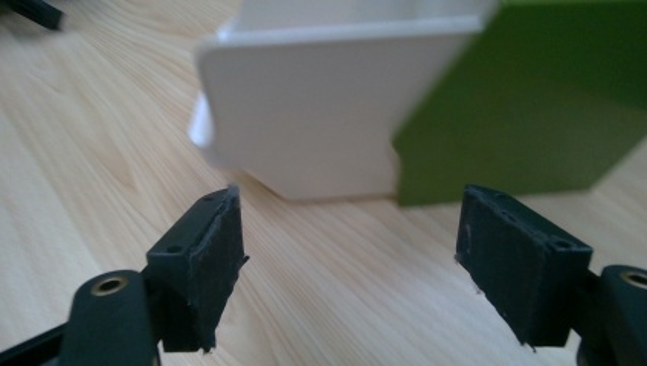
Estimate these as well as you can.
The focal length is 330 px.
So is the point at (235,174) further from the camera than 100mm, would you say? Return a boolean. True
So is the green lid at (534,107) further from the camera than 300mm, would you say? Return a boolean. False
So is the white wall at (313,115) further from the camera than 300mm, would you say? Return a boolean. False
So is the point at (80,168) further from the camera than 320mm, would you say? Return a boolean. False
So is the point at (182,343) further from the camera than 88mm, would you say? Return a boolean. False
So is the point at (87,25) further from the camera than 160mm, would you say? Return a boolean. True
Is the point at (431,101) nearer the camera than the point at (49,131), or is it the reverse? The point at (431,101).
